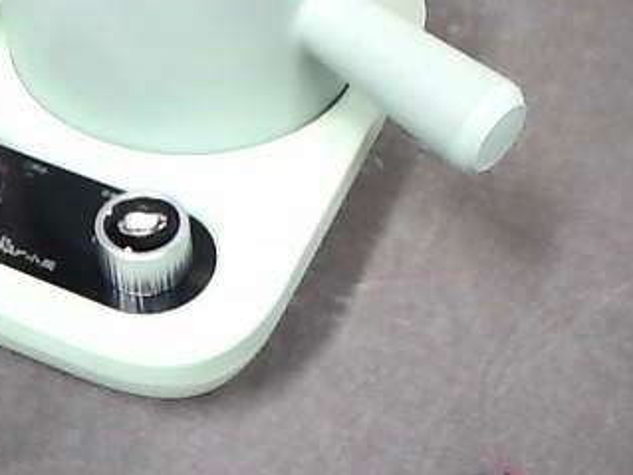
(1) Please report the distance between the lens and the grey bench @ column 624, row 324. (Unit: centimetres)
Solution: 38.9 centimeters
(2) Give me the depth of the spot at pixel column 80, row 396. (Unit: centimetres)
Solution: 34.0 centimeters
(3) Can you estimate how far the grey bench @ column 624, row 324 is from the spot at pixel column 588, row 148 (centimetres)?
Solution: 10.6 centimeters
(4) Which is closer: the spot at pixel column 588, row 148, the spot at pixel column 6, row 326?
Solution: the spot at pixel column 6, row 326
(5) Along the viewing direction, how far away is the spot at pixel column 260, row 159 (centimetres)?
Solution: 35.7 centimeters
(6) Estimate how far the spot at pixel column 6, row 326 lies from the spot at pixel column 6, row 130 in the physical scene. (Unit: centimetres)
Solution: 9.0 centimeters
